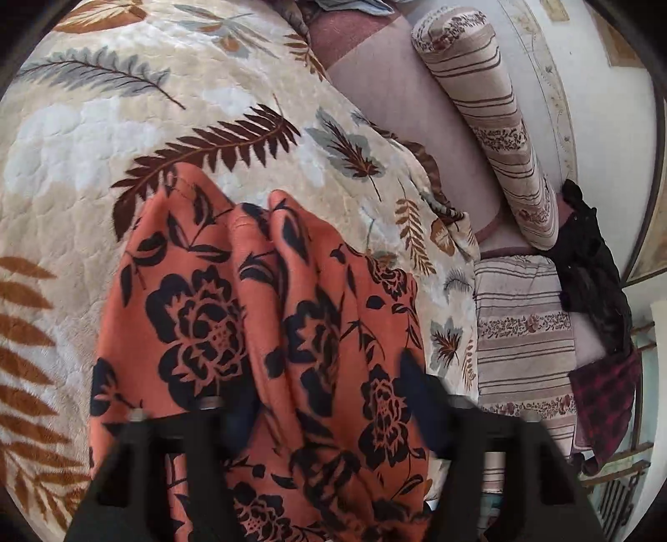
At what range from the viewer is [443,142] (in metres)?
0.463

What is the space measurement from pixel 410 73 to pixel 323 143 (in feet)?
0.958

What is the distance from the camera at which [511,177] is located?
45.1 centimetres

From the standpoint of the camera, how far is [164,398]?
0.096 m

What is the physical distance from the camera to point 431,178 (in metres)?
0.497

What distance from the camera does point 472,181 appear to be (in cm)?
54.7

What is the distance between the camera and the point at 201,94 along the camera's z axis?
0.156 metres

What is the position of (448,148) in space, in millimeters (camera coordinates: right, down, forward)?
(262, -310, 474)

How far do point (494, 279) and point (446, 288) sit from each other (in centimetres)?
31.3

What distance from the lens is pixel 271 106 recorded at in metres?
0.220

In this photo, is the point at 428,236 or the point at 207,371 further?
the point at 428,236

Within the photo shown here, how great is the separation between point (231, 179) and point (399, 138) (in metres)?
0.424

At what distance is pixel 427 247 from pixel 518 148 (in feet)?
1.001

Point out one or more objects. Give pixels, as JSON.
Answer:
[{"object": "leaf-print bed quilt", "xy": [124, 124]}]

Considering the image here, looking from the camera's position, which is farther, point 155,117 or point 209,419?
point 155,117

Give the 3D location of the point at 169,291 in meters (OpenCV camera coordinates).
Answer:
(-0.083, 0.003, 0.111)

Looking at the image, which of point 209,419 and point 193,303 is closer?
point 209,419

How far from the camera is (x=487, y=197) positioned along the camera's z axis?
1.944ft
